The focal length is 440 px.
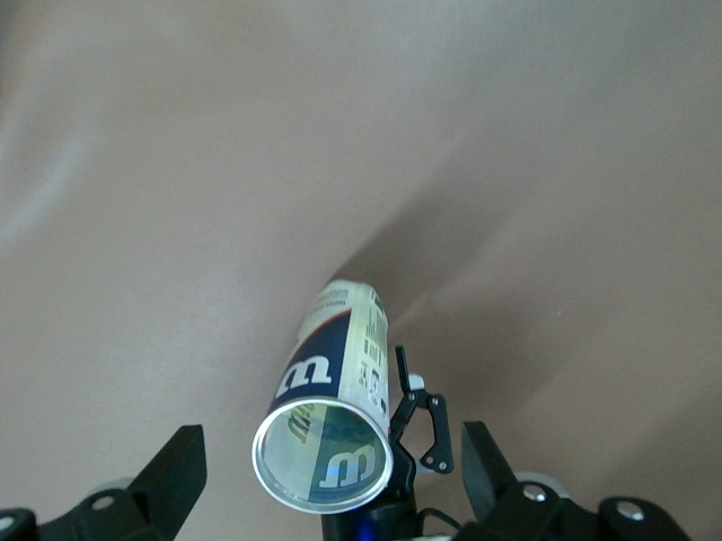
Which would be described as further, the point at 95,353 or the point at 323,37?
the point at 95,353

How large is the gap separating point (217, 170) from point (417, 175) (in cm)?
17.6

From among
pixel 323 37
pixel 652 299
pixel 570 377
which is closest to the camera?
pixel 323 37

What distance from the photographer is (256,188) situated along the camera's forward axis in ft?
1.267

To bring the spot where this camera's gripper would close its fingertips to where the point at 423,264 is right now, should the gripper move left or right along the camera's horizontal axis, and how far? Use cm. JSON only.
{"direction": "right", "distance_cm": 6.6}

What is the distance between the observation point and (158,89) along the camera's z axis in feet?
1.195

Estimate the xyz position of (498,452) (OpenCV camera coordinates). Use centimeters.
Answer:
(3.9, 5.2, 12.6)

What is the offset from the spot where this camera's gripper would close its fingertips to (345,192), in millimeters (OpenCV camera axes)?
(-5, -130, 221)

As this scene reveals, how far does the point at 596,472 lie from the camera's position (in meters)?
0.462

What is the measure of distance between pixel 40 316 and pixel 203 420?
18.9cm

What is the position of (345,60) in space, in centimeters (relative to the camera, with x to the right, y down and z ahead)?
(-1.5, -17.3, 35.4)

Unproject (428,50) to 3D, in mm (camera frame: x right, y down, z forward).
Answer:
(52, -179, 350)

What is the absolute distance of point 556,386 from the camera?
43.5cm

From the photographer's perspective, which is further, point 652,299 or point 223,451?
point 223,451

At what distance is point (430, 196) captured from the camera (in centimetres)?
38.4

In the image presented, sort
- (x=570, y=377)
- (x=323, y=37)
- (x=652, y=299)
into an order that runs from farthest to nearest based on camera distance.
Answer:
(x=570, y=377) > (x=652, y=299) > (x=323, y=37)

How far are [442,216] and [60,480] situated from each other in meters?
0.497

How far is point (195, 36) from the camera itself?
352 millimetres

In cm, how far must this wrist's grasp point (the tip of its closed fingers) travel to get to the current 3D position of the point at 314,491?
9.3

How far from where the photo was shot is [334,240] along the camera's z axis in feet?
1.305

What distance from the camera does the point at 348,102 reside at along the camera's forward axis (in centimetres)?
36.3

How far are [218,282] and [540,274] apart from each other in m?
0.299

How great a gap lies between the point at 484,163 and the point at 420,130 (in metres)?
0.063

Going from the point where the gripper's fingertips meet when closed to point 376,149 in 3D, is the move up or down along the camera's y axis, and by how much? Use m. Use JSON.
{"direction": "up", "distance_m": 0.165}

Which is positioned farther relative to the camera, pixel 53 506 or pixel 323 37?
pixel 53 506

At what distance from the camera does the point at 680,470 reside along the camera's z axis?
0.458 meters

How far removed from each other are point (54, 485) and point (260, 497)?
227 mm
